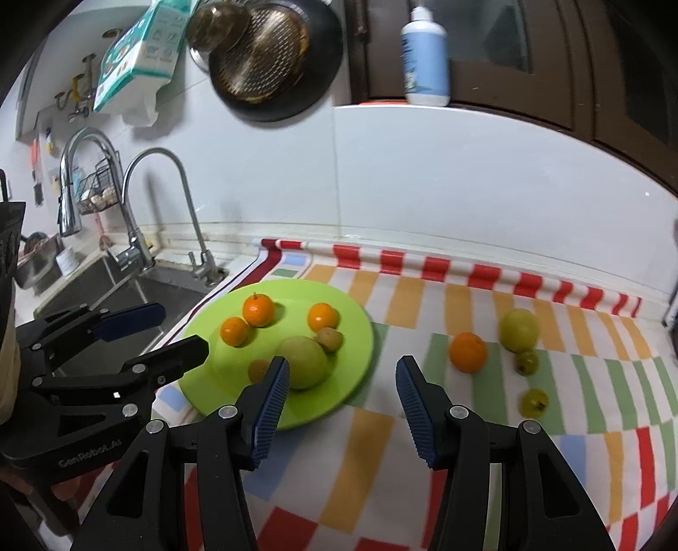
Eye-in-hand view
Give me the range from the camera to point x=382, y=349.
Its depth is about 275 millimeters.
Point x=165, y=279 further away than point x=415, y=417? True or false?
True.
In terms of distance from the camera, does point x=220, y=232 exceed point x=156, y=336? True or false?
True.
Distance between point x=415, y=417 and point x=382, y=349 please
Around 197 millimeters, point to point.
